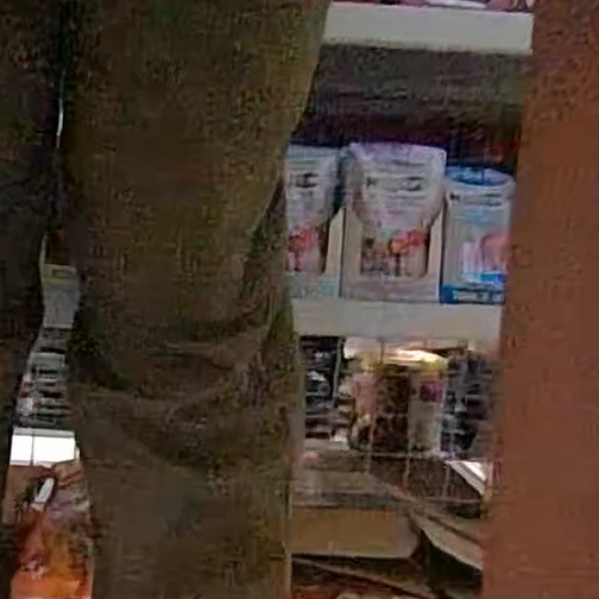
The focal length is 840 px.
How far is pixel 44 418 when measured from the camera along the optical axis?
0.559 metres

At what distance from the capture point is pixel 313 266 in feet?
2.484

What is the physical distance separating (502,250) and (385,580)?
0.328 m

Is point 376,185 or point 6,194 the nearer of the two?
point 6,194

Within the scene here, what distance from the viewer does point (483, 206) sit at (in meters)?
0.807

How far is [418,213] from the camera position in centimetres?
75.9

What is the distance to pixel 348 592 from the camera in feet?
2.639

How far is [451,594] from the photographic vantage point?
78.7cm

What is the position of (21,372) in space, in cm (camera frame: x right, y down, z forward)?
(-18.6, 4.9, 54.9)

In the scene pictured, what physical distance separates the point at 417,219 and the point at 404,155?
2.21 inches

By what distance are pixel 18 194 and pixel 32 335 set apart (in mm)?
93

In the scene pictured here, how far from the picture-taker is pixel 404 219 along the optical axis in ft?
2.492

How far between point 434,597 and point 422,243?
328mm

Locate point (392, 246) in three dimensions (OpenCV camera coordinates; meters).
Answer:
(0.081, -0.045, 0.762)

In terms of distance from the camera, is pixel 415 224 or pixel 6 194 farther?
pixel 415 224

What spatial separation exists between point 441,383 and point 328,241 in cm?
63.6

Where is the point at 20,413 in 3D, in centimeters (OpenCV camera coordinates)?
(-18.9, 7.7, 55.3)

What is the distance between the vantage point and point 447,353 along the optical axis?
134.7 centimetres

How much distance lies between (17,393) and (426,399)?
883 millimetres

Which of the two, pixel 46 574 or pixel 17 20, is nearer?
pixel 17 20

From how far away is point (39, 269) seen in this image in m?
0.545
